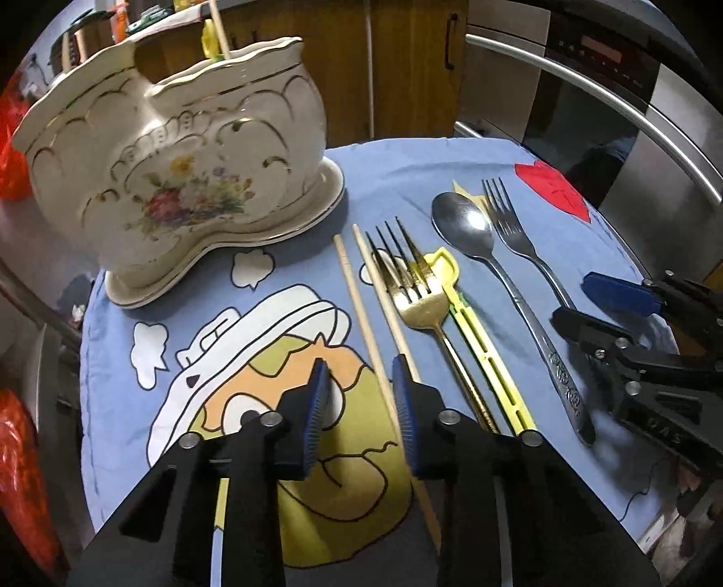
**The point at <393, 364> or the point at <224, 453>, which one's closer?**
the point at <224, 453>

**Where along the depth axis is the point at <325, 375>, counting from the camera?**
~119 mm

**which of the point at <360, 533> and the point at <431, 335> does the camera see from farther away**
the point at <431, 335>

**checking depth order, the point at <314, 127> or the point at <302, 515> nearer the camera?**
the point at <302, 515>

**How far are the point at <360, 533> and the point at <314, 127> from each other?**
~191 mm

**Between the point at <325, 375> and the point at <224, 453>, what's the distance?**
~61 mm

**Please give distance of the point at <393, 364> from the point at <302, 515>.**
~83 mm

